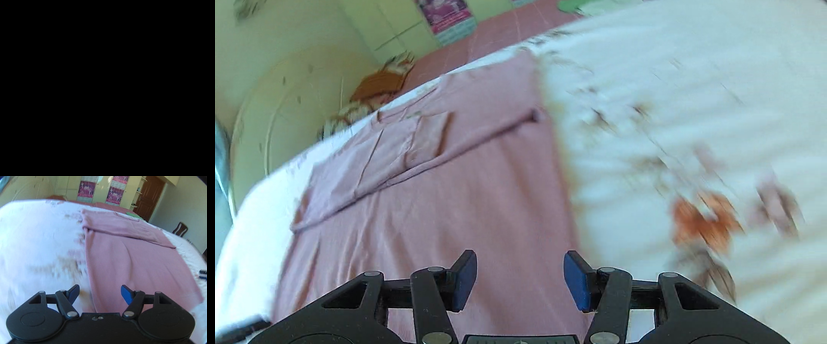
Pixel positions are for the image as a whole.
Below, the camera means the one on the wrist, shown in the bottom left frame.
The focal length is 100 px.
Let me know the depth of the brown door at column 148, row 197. about 239 centimeters
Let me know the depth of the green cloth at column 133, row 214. about 158 centimeters
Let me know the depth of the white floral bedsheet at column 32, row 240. about 20 centimeters
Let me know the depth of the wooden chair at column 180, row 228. about 184 centimeters
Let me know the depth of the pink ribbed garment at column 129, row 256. about 25 centimeters
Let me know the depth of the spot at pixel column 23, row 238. about 20 centimeters
